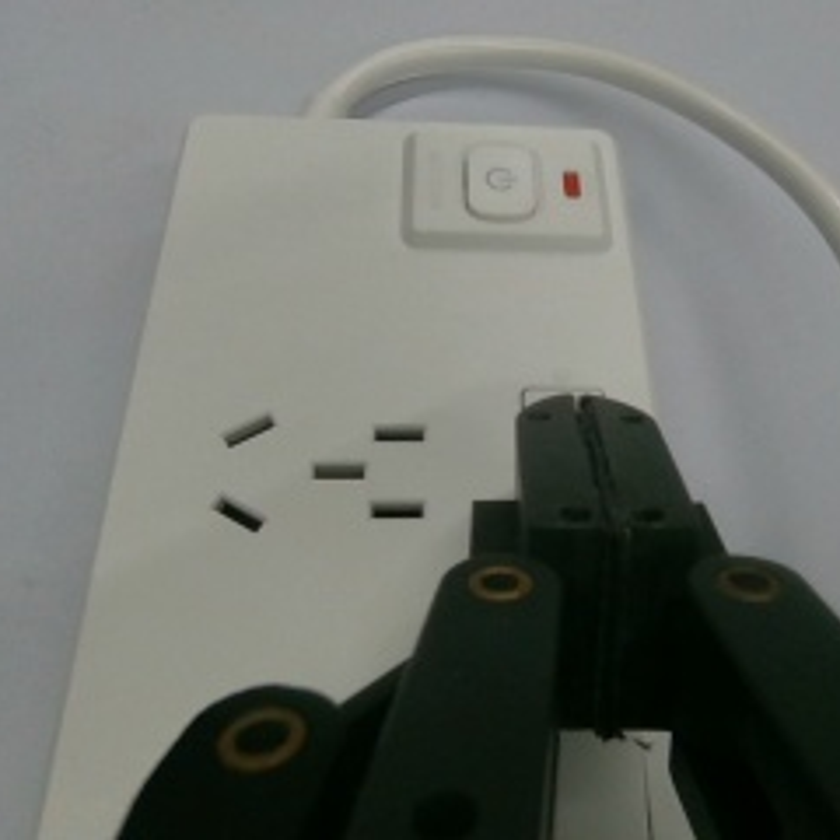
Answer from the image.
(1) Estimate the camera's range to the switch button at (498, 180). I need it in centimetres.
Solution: approx. 14.3 cm
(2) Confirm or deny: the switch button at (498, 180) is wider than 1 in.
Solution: nope
